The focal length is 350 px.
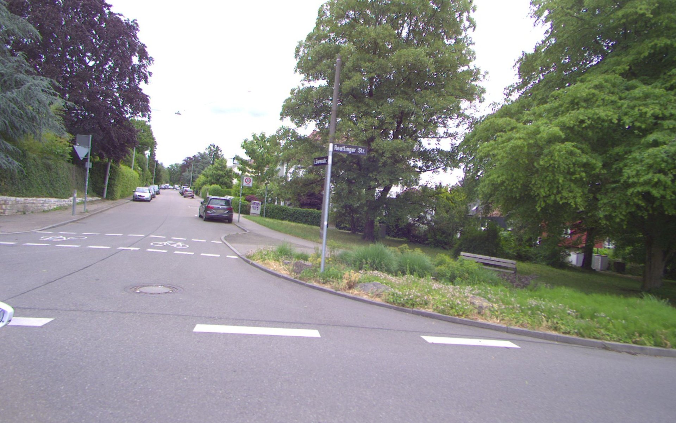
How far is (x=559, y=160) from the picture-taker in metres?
9.35

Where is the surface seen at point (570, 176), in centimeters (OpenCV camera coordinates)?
(669, -125, 1008)

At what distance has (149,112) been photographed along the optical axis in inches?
1178

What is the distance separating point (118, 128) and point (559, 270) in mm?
35638

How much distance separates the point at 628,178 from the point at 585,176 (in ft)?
3.09

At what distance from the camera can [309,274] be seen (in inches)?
307

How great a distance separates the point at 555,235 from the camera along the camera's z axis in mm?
13907

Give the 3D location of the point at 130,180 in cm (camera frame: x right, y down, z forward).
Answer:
(-2607, -488, 4341)

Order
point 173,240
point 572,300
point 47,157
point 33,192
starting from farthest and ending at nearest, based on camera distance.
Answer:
point 47,157 > point 33,192 > point 173,240 > point 572,300

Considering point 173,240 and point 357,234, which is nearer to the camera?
point 173,240

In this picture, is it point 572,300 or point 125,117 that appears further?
point 125,117

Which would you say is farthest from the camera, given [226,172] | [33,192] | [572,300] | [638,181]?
[226,172]

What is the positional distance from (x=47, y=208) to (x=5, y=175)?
3.12 metres

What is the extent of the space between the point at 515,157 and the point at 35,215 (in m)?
20.2

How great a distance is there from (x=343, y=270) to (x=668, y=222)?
13.5 m

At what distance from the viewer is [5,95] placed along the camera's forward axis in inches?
558

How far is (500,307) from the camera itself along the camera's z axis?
20.8ft

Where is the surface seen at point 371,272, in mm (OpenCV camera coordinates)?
(685, 1067, 7497)

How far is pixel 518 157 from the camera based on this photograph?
1017 cm

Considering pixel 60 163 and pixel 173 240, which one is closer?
pixel 173 240

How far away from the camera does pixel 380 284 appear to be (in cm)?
711

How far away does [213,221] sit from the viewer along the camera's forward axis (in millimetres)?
22998

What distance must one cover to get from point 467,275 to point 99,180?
3485cm
